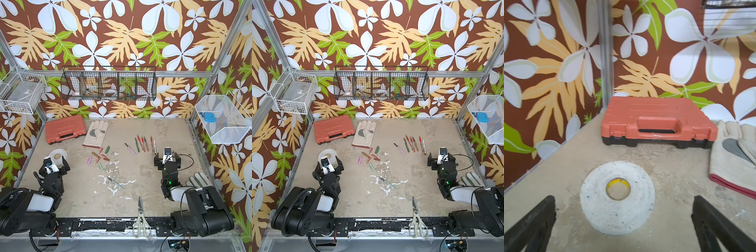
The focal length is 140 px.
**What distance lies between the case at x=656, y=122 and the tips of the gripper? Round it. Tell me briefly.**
The case at x=656, y=122 sits 26 centimeters from the gripper's fingertips.

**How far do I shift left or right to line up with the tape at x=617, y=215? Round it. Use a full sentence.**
Compared with the fingertips, the tape at x=617, y=215 sits off to the side by 1 centimeter to the left.

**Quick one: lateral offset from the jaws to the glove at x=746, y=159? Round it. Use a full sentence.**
The lateral move that lines the hand up with the glove at x=746, y=159 is 26 centimeters to the right.

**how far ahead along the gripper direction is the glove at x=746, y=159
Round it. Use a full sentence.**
Ignoring sideways offset, the glove at x=746, y=159 is ahead of the fingertips along the tool axis by 17 centimeters.

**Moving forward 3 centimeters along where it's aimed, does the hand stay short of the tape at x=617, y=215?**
yes

